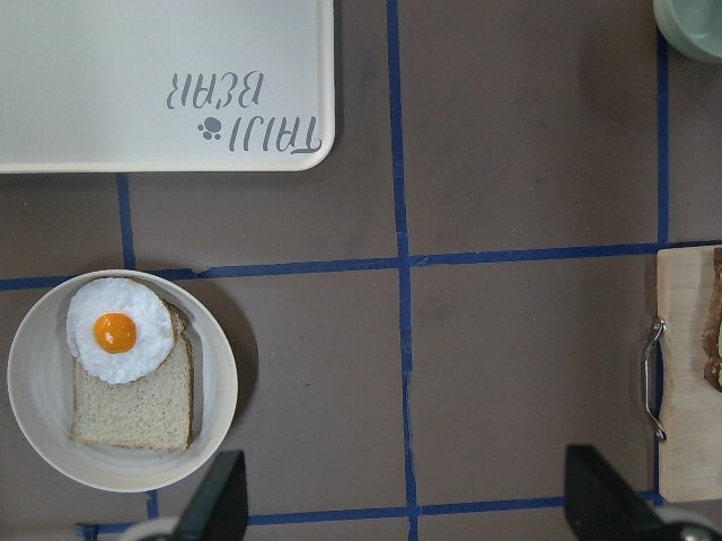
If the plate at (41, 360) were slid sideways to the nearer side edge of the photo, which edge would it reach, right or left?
Left.
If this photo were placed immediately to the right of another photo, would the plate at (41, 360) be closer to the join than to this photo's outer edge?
Yes.
